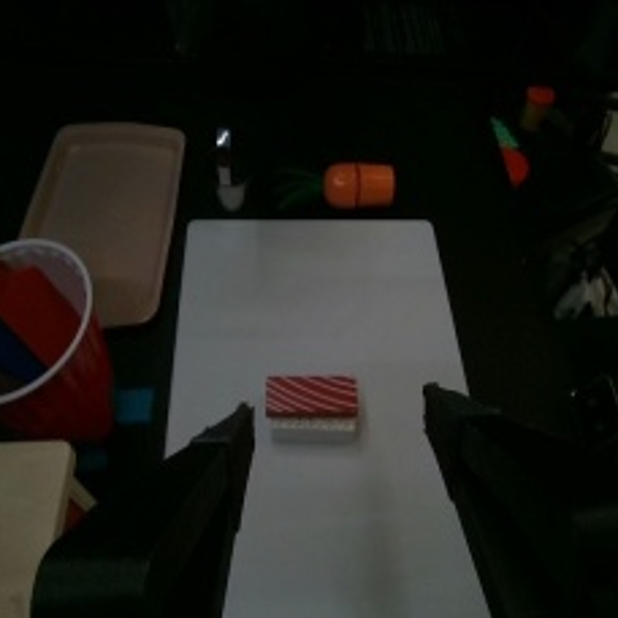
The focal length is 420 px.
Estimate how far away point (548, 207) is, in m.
0.79
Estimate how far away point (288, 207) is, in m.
0.48
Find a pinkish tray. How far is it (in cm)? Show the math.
Pixel: (107, 193)
Edge pixels: (30, 208), (169, 233)
Span in pixels = sqrt((169 - 30)^2 + (233 - 208)^2) = 141 px
True span ≈ 14.7 cm
Distance from the camera = focal length * true span / span in pixels = 420 * 14.7 / 141 = 43.8 cm
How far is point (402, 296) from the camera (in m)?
0.43
